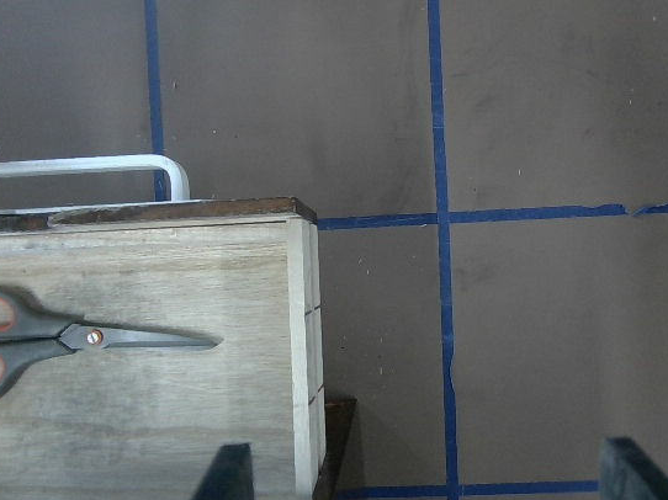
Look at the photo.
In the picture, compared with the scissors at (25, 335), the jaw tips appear lower.
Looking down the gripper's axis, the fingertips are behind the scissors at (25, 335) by 8.4 in.
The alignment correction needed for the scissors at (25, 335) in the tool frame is 9.7 in to the left and 0.9 in down.
